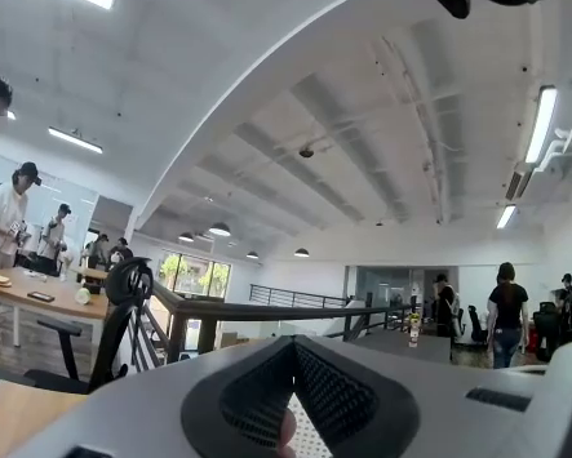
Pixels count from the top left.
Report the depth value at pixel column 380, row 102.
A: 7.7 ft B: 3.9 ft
A

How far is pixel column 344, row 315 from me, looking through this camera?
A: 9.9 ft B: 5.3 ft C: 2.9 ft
B

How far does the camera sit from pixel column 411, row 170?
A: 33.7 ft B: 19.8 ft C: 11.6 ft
C

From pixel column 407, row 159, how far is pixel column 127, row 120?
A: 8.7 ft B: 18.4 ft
B

